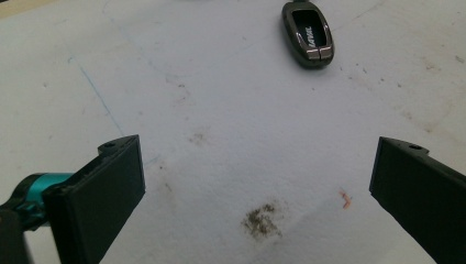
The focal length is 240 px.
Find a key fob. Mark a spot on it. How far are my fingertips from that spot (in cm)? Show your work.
Where the fingertips would meet: at (254, 145), depth ≈ 11.2 cm
Key fob: at (306, 26), depth ≈ 22.3 cm
Forward = object depth - fingertip depth = 22.3 - 11.2 = 11.1 cm
Right of the fingertips ≈ 5.9 cm
Down from the fingertips ≈ -10.5 cm
Distance = √(forward² + right² + down²) = √(11.1² + 5.9² + (-10.5)²) = 16.4 cm
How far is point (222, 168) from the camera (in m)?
0.16
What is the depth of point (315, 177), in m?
0.16
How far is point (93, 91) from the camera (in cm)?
20.2
